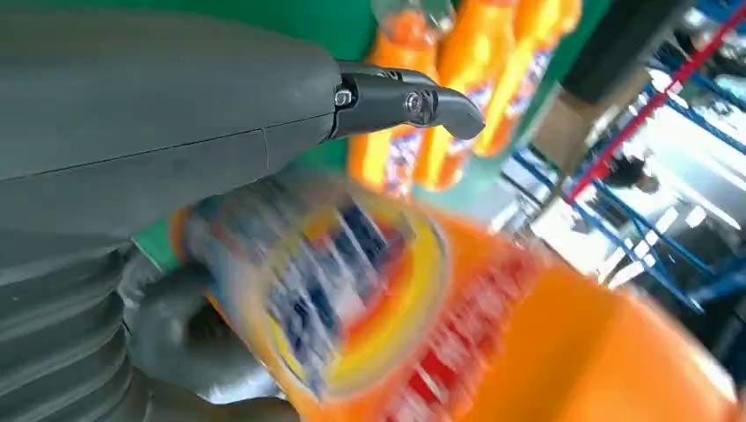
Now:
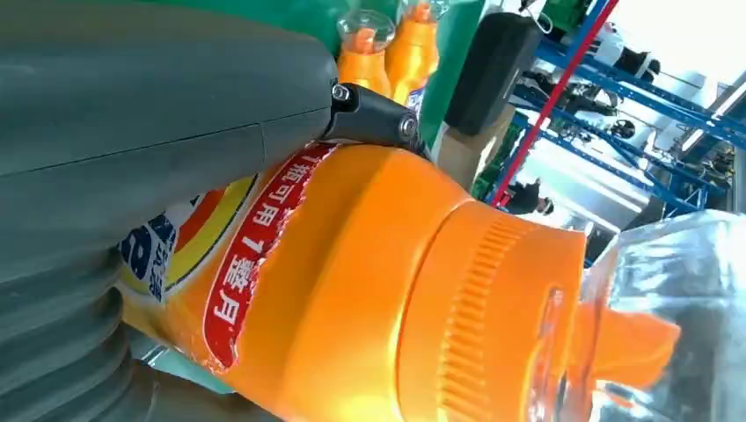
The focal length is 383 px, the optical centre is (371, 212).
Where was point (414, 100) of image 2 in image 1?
[538, 62]
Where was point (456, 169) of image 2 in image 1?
[563, 141]
